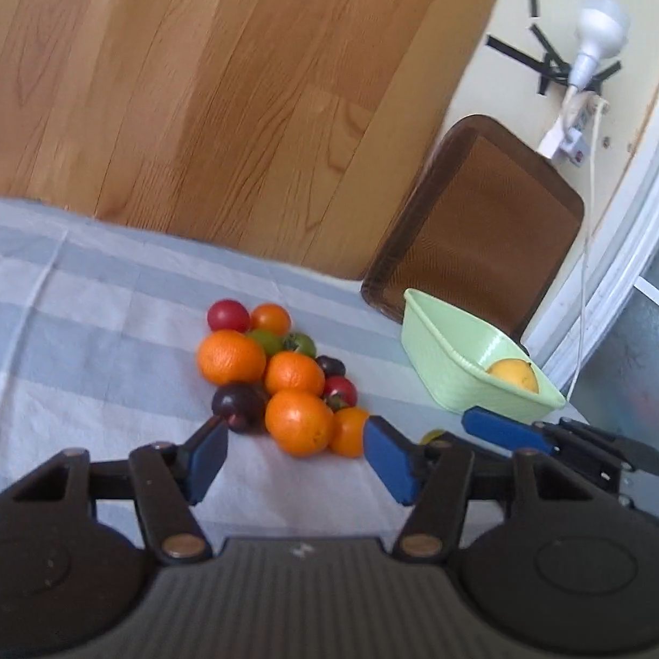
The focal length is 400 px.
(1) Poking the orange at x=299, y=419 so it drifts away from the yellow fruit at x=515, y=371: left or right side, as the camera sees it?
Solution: Right.
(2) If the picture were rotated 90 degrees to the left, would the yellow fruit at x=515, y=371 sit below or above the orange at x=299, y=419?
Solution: Above.
